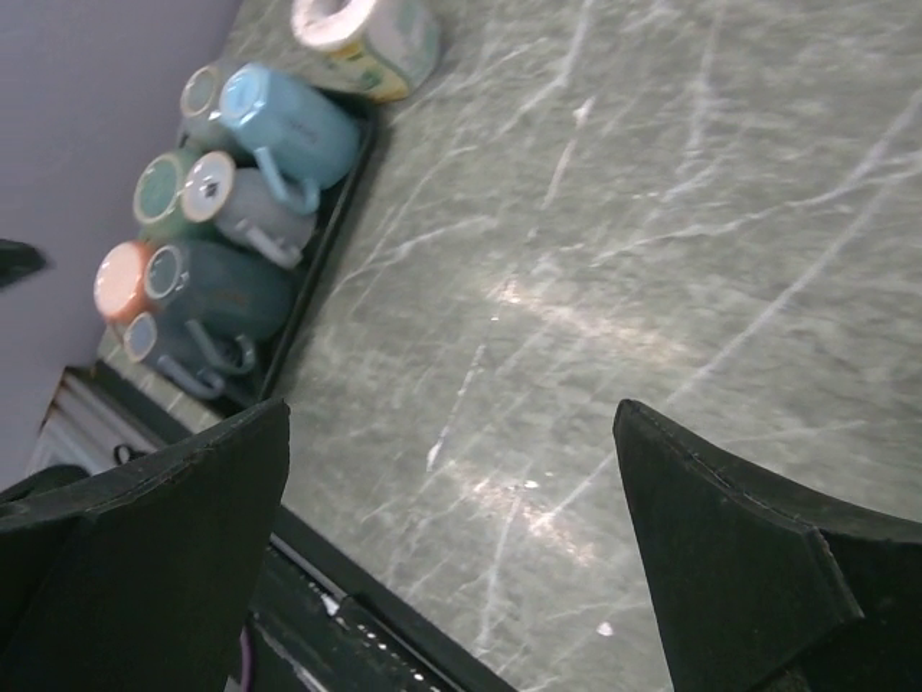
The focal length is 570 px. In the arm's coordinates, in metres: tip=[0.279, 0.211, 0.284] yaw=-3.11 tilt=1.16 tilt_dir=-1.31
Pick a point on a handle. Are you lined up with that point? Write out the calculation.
Handle: at (303, 208)
Where the gripper would land if lowered straight down: (657, 451)
Gap right in the image ≈ -0.305 m
Gap up in the image ≈ 0.233 m
Image right, in the arm's axes = (cos(yaw), sin(yaw)) = (cos(-3.11), sin(-3.11)) = (-1.000, -0.032)
Image up, in the arm's axes = (-sin(yaw), cos(yaw)) = (0.032, -1.000)
Move = gap right × image right + gap up × image up = -0.305 × (-1.000, -0.032) + 0.233 × (0.032, -1.000) = (0.312, -0.223) m
Target = tip + move = (0.279, 0.211) + (0.312, -0.223) = (0.591, -0.012) m
Distance to move = √(0.312² + (-0.223)²) = 0.384 m
Lined up (within 0.02 m)? 0.384 ≥ 0.02, so no
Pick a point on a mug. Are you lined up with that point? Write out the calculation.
Mug: at (298, 137)
Where the gripper would land if lowered straight down: (657, 451)
Gap right in the image ≈ -0.273 m
Gap up in the image ≈ 0.276 m
Image right, in the arm's axes = (cos(yaw), sin(yaw)) = (cos(-3.11), sin(-3.11)) = (-1.000, -0.032)
Image up, in the arm's axes = (-sin(yaw), cos(yaw)) = (0.032, -1.000)
Move = gap right × image right + gap up × image up = -0.273 × (-1.000, -0.032) + 0.276 × (0.032, -1.000) = (0.282, -0.267) m
Target = tip + move = (0.279, 0.211) + (0.282, -0.267) = (0.561, -0.056) m
Distance to move = √(0.282² + (-0.267)²) = 0.388 m
Lined up (within 0.02 m)? 0.388 ≥ 0.02, so no
